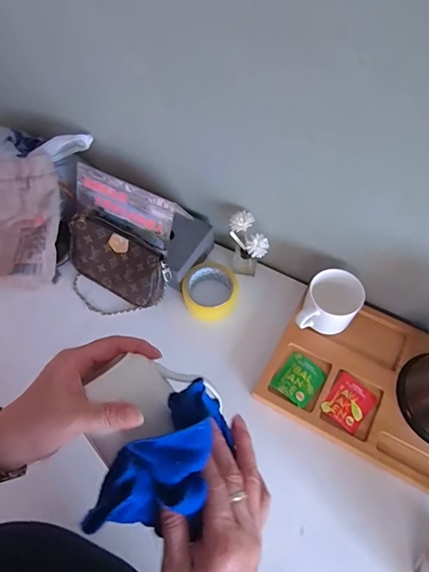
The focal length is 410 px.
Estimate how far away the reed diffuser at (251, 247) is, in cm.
71.0
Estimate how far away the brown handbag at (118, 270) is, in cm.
71.7
